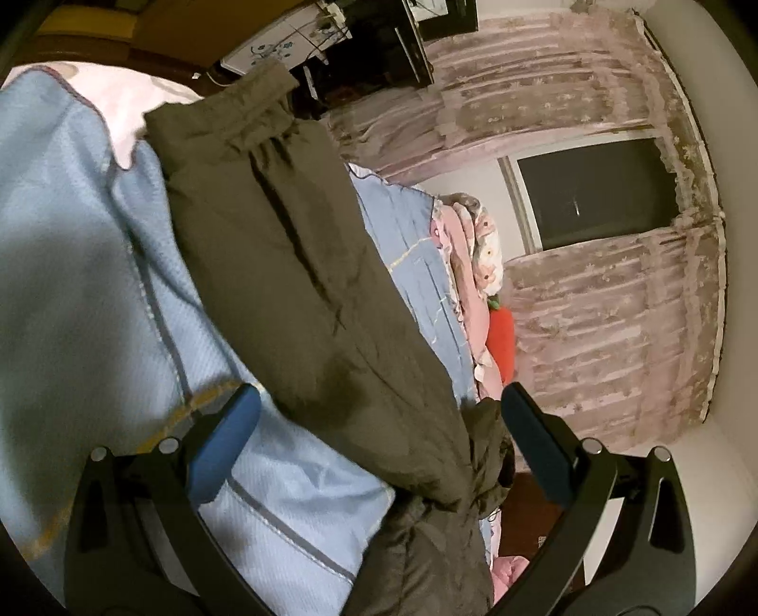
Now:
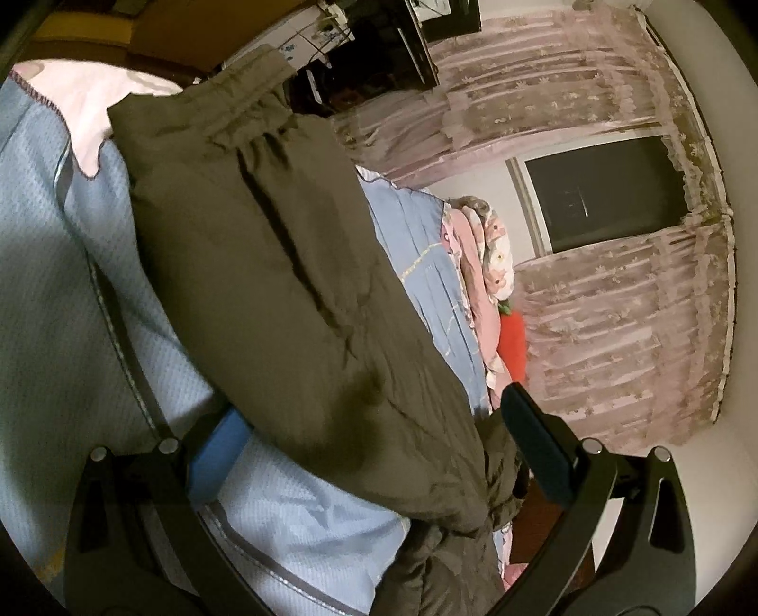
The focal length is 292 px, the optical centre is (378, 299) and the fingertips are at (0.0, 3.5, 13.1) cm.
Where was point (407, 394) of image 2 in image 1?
[390, 367]
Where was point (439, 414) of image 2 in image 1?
[420, 390]
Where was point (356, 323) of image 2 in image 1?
[345, 299]
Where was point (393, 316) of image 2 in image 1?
[379, 299]
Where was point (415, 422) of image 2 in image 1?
[397, 393]
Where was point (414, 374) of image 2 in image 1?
[398, 351]
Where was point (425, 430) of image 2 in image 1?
[406, 401]
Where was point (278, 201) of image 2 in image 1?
[283, 195]
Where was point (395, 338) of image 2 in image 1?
[380, 318]
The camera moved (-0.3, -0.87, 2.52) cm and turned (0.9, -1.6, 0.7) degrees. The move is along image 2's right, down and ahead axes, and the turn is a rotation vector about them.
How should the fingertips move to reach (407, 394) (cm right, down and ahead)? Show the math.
In image 1: (390, 367)
Lens distortion: too large to triangulate
Depth ≈ 17.7 cm
Right of the camera = (x − centre x) × depth ÷ focal length = (407 − 378) × 17.7 ÷ 292 = 1.8 cm
Down from the camera = (y − centre y) × depth ÷ focal length = (394 − 299) × 17.7 ÷ 292 = 5.8 cm
From the fingertips = (right, down, depth) − fingertips = (1.8, 5.8, 17.7) − (0.0, 3.5, 13.1) = (1.8, 2.3, 4.6) cm
If I closed now, would that point be between the fingertips? no
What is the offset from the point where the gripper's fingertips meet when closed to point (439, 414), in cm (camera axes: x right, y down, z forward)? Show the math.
In image 1: (420, 390)
Lens distortion: too large to triangulate
Depth ≈ 21.7 cm
Right of the camera ≈ 4.8 cm
Down from the camera ≈ 9.2 cm
From the fingertips = (right, down, depth) − fingertips = (4.8, 9.2, 21.7) − (0.0, 3.5, 13.1) = (4.8, 5.7, 8.6) cm
If I closed now, would that point be between the fingertips? no
